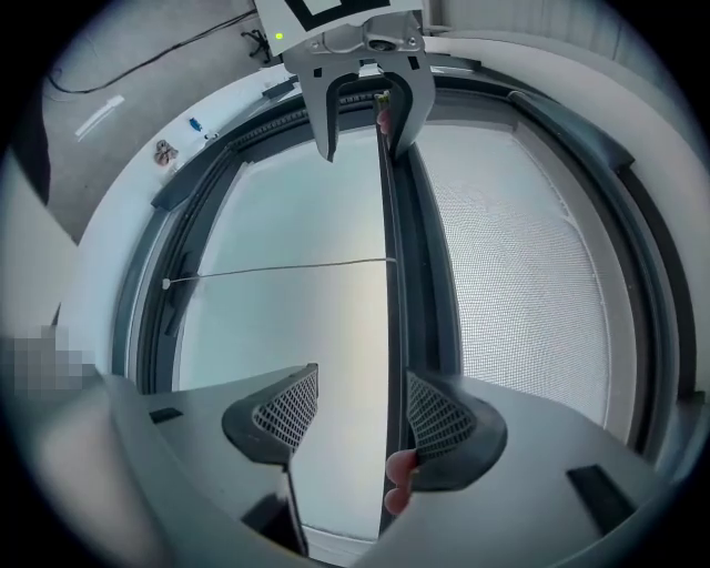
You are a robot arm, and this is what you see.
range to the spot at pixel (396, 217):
13.3 cm
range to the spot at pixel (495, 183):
20.7 cm
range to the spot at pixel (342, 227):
23.5 cm
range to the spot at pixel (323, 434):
15.2 cm
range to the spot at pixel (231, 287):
24.9 cm
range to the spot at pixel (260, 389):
6.0 cm
